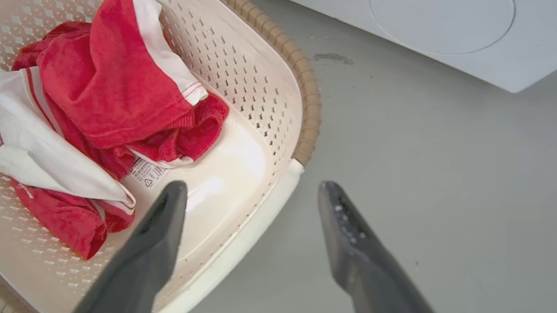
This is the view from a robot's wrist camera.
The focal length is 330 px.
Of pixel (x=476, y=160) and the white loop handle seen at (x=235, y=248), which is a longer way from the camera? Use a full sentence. Between pixel (x=476, y=160) and the white loop handle seen at (x=235, y=248), the one lying at greater depth is pixel (x=476, y=160).
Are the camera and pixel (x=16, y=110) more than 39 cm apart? No.
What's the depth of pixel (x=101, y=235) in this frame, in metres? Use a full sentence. Seen from the camera, pixel (x=101, y=235) lies at a depth of 0.286 m.
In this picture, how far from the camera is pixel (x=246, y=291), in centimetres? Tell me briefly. Along the camera's viewing axis, pixel (x=246, y=291) is 33.4 cm out.
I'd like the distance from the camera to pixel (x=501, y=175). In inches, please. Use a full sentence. Seen from the camera, pixel (x=501, y=175) lies at a depth of 14.5 in.
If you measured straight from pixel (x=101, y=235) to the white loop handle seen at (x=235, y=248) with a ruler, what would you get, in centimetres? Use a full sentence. Between pixel (x=101, y=235) and the white loop handle seen at (x=235, y=248), the distance is 15.6 cm.
